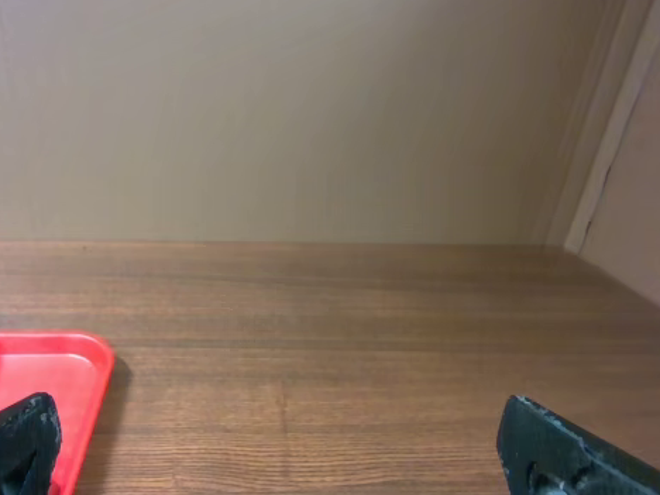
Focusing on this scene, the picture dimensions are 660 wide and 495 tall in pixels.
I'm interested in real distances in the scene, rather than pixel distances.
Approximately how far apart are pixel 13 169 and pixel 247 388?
1.363ft

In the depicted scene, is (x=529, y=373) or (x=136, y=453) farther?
(x=529, y=373)

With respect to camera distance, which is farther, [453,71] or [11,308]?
[453,71]

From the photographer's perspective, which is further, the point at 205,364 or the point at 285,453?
the point at 205,364

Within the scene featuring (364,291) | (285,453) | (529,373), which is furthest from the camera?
(364,291)

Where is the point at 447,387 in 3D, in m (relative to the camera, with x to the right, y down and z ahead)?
(0.099, 0.119, 0.402)

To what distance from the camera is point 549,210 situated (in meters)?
0.718

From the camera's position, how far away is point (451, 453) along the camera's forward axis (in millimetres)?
335

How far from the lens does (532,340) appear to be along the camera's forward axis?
48.6 cm

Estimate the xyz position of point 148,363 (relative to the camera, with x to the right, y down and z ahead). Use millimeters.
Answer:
(-154, 99, 374)

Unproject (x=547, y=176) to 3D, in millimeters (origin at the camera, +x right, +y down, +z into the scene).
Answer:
(310, -101, 692)

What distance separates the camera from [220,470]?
292 mm

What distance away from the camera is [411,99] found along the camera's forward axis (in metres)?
0.599

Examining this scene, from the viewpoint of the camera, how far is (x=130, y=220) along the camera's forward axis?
1.903ft

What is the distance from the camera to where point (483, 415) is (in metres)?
0.377

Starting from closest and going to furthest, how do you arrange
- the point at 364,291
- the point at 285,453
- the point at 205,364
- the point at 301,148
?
the point at 285,453, the point at 205,364, the point at 364,291, the point at 301,148

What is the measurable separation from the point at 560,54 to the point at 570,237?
0.272 metres

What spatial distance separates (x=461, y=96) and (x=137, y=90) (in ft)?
1.337

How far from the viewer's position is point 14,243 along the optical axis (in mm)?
534

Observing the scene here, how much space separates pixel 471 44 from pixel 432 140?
0.123 metres

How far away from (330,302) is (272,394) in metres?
0.159

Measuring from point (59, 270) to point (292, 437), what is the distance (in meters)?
0.345

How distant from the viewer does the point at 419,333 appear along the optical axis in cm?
47.2
